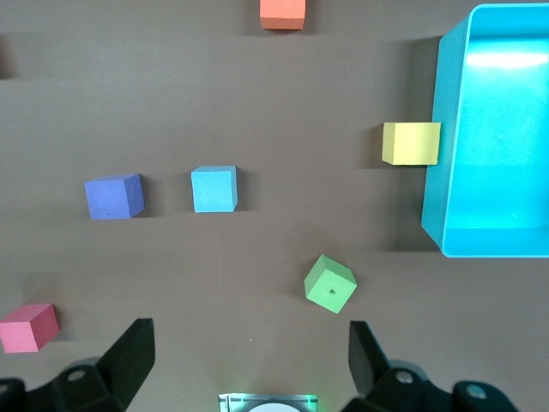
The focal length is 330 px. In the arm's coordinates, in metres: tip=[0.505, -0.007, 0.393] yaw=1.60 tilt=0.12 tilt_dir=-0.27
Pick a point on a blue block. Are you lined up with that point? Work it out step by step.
Blue block: pixel (115, 196)
Where the gripper would land: (276, 189)
Gap right in the image ≈ -0.241 m
Gap up in the image ≈ 0.000 m
Image right, in the arm's axes = (cos(yaw), sin(yaw)) = (cos(1.60), sin(1.60)) = (-0.029, 1.000)
Image up, in the arm's axes = (-sin(yaw), cos(yaw)) = (-1.000, -0.029)
Move = gap right × image right + gap up × image up = -0.241 × (-0.029, 1.000) + 0.000 × (-1.000, -0.029) = (0.007, -0.241) m
Goal = tip + move = (0.505, -0.007) + (0.007, -0.241) = (0.512, -0.248) m
Length of the move = √(0.007² + (-0.241)²) = 0.241 m
Lined up (within 0.02 m)? 0.241 ≥ 0.02, so no
